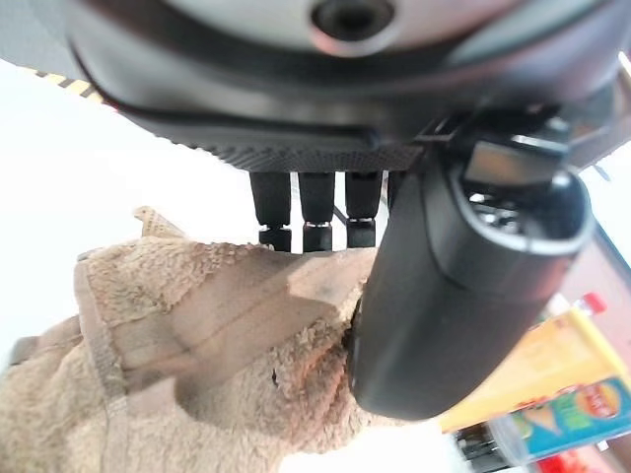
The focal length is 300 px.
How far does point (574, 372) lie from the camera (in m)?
0.266

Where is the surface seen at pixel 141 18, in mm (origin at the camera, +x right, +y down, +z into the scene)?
(-27, -33, 42)

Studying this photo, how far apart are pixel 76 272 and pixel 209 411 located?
84 millimetres

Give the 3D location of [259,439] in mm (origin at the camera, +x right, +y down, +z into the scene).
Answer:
(-26, 68, 108)

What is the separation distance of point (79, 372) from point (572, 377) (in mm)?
352

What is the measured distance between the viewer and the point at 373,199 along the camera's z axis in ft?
0.449

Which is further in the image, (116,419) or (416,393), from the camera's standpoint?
(116,419)

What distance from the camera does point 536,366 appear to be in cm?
28.2

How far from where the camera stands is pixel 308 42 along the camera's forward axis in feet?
0.145

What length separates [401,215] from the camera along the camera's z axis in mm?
60

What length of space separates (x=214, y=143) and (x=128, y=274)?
0.095 m

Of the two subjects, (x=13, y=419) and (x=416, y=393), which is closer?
(x=416, y=393)

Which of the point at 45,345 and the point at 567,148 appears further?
the point at 45,345

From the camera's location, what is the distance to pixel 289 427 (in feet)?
0.352

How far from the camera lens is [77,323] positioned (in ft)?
0.440

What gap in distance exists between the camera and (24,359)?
125mm

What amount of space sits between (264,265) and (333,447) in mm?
72

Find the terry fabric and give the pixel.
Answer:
(198, 365)
